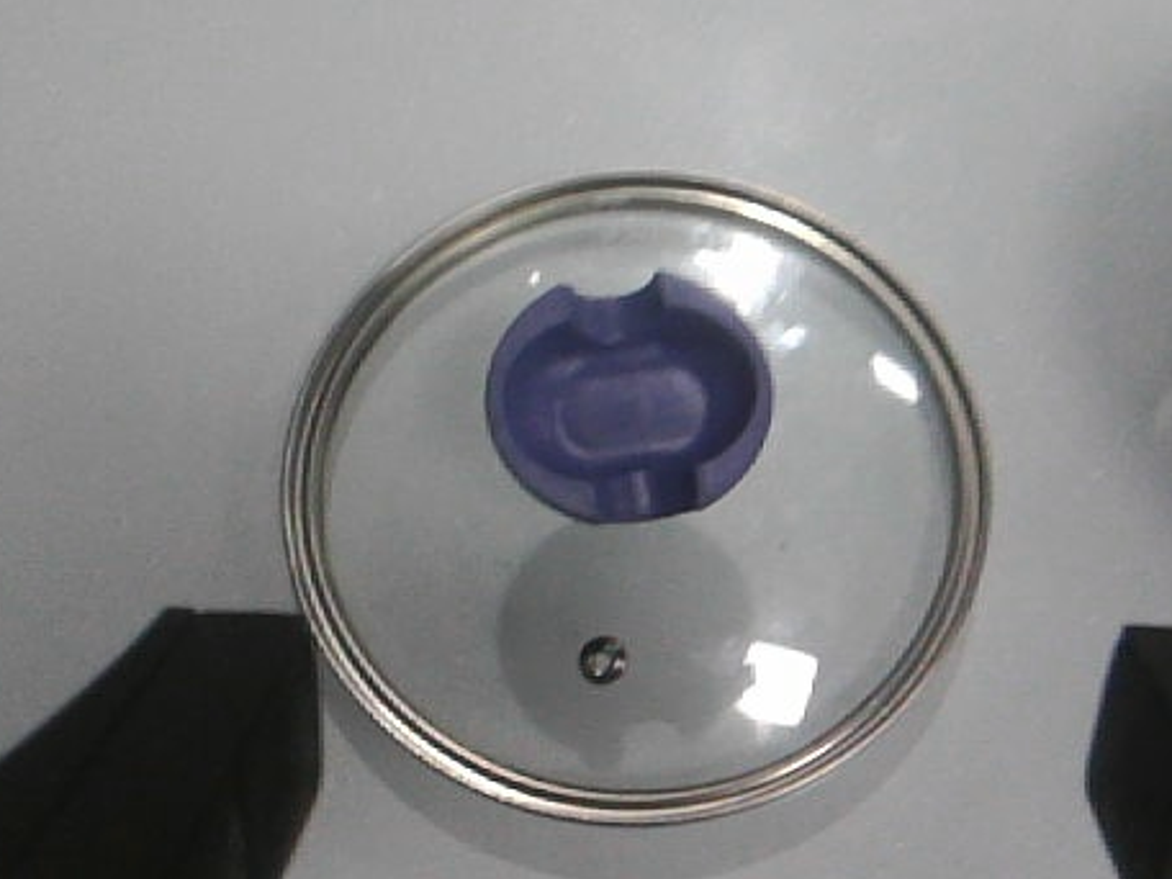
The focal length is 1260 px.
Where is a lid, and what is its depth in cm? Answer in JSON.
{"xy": [636, 479], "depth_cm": 26.5}
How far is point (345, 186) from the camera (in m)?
0.35
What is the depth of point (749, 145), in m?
0.36
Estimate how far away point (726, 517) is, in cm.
31.6
